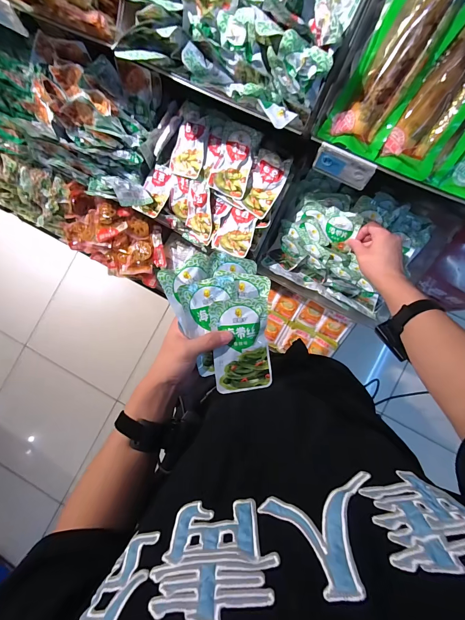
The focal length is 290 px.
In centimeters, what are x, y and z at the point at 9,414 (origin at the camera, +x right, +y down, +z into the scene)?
(-126.8, 59.4, 165.2)

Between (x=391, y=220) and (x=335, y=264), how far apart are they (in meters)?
0.128

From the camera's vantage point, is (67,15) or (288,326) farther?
(288,326)

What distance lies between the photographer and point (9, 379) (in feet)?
5.334

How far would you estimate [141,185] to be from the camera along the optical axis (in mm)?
630

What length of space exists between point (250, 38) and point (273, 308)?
1.933 feet

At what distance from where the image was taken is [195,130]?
541mm

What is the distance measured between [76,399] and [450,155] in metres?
2.058

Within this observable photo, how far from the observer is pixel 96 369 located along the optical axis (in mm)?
1851

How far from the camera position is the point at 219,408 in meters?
0.359

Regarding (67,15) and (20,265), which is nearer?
(67,15)

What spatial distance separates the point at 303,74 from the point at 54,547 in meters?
0.615

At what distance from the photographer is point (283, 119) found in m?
0.385

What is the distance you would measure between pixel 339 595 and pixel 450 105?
0.501 m

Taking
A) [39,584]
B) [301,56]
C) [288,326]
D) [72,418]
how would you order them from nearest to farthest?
1. [39,584]
2. [301,56]
3. [288,326]
4. [72,418]

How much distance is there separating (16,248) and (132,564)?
2271 millimetres

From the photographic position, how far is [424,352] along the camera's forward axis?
40.6 centimetres

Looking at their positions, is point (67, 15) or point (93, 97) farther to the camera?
point (93, 97)

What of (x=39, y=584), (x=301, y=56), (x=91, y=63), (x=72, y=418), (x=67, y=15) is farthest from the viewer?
(x=72, y=418)

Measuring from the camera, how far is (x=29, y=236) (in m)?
1.959

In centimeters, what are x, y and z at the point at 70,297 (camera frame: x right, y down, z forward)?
(-94.5, -7.0, 169.0)

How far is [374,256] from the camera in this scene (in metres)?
0.505

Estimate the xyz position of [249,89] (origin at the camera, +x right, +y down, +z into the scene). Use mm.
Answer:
(22, -289, 380)
